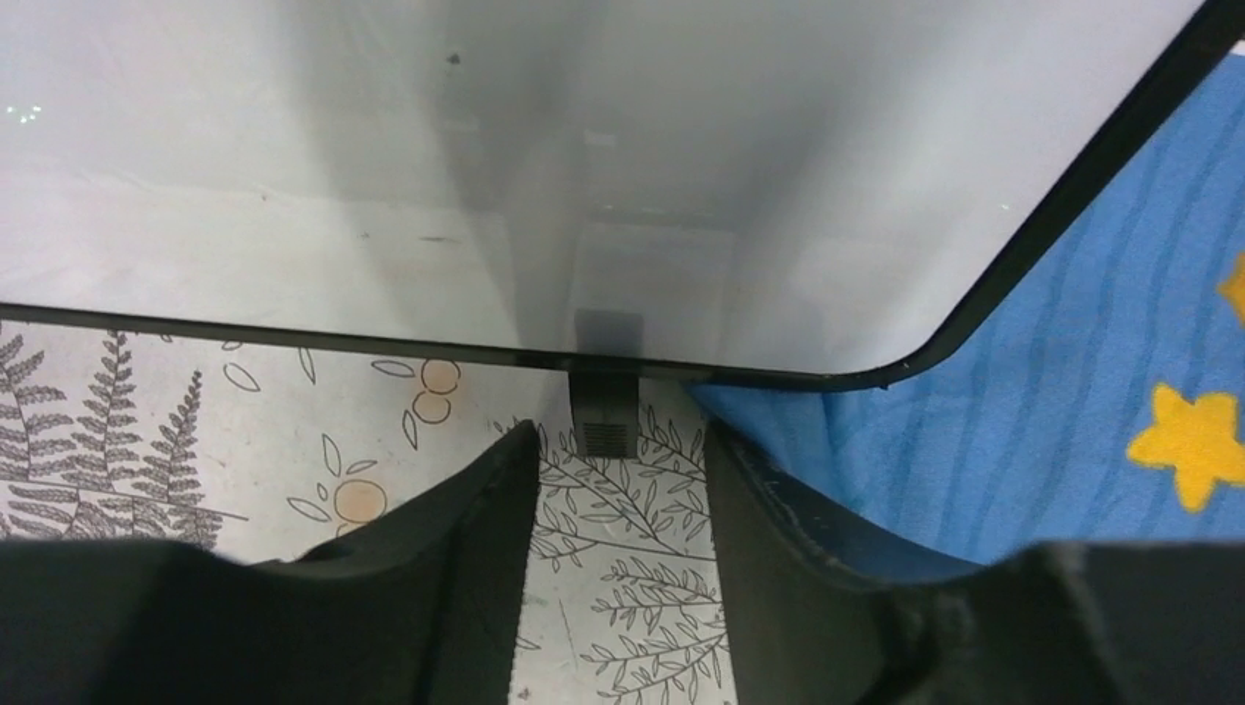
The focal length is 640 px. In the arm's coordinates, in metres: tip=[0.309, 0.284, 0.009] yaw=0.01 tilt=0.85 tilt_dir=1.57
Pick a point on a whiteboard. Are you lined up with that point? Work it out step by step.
Whiteboard: at (737, 175)
Spot straight below the gripper: (625, 437)
Offset right in the image ≈ 0.015 m
Offset up in the image ≈ 0.043 m
Image right, in the arm's axes = (cos(yaw), sin(yaw)) = (cos(0.01), sin(0.01)) = (1.000, 0.010)
Image up, in the arm's axes = (-sin(yaw), cos(yaw)) = (-0.010, 1.000)
Move = offset right × image right + offset up × image up = 0.015 × (1.000, 0.010) + 0.043 × (-0.010, 1.000) = (0.015, 0.043) m
New position = tip + move = (0.309, 0.284) + (0.015, 0.043) = (0.324, 0.327) m
Distance to move = √(0.015² + 0.043²) = 0.046 m
Lined up (within 0.02 m)? 0.046 ≥ 0.02, so no
